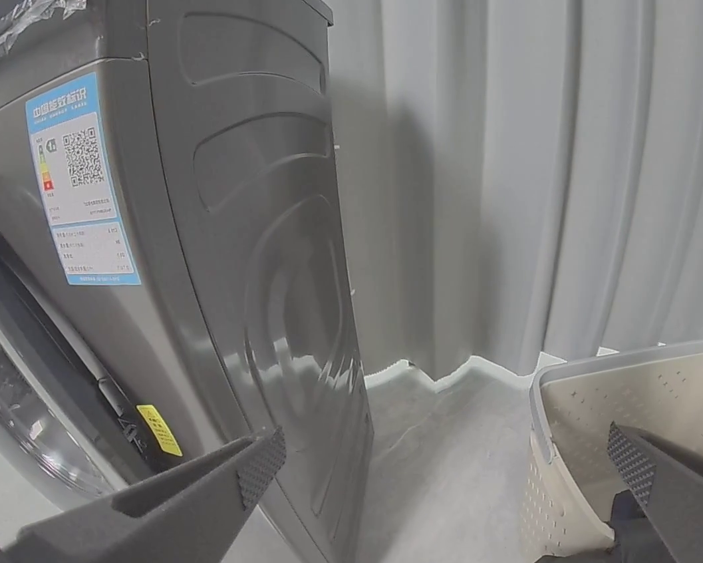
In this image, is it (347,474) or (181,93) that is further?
(347,474)

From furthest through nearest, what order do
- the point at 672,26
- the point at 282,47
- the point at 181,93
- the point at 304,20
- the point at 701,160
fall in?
the point at 701,160 > the point at 672,26 > the point at 304,20 > the point at 282,47 > the point at 181,93

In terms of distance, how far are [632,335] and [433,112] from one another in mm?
802

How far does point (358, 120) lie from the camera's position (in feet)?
2.13

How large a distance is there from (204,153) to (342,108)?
0.49m

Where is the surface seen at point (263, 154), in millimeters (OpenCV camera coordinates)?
(-80, -108, 293)

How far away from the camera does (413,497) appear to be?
0.62m

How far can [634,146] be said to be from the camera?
508 millimetres

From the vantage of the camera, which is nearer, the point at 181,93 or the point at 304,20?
the point at 181,93

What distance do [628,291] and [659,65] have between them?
1.899 feet

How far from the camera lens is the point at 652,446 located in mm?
64

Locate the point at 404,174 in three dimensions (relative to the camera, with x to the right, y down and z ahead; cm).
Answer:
(10.4, -22.2, 69.3)

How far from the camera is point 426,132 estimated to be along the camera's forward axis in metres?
0.61

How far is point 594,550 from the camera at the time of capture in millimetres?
224

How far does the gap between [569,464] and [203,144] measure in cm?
69.4

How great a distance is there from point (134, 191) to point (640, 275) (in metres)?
0.98

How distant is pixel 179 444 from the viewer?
25.1cm

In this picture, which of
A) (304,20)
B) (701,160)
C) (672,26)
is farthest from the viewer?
(701,160)

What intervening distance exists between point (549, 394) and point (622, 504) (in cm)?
32.6

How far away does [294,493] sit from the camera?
33.1 centimetres

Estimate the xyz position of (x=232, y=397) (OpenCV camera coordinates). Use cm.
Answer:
(-8.8, 8.3, 24.9)

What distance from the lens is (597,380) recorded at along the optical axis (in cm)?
40.9

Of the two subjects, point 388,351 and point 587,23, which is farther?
point 388,351
